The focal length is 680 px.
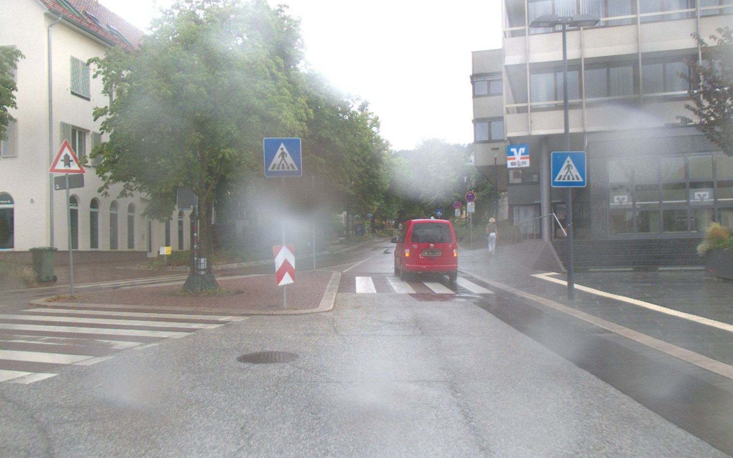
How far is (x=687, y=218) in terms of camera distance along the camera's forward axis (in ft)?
89.0

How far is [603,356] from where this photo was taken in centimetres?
856

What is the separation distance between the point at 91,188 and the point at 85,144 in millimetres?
2010

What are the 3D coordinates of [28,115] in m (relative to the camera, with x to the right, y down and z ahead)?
(-14.62, -4.68, 29.60)

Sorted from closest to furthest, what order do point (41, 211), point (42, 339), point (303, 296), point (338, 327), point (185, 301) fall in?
point (42, 339) < point (338, 327) < point (185, 301) < point (303, 296) < point (41, 211)

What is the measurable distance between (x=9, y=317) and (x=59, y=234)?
18.5 metres

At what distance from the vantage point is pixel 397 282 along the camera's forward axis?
20.1 meters

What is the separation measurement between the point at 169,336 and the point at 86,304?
17.2ft

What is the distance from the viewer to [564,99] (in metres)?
37.2

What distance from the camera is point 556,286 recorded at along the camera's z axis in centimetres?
1728

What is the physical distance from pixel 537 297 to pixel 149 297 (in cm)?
887

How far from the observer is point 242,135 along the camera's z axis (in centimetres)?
1545

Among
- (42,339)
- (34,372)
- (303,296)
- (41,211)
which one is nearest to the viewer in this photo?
(34,372)

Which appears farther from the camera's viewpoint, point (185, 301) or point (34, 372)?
point (185, 301)

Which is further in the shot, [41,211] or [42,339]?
[41,211]

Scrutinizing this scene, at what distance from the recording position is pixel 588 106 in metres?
32.5

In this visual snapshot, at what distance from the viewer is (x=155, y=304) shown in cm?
1445

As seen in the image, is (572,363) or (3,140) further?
(3,140)

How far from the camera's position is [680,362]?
815cm

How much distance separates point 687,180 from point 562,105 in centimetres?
799

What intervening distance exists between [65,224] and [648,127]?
26682mm

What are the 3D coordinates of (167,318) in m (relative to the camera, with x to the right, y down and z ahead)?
(-3.61, 1.55, 12.35)

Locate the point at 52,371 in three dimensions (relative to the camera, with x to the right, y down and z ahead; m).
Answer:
(-3.60, 1.55, 7.84)
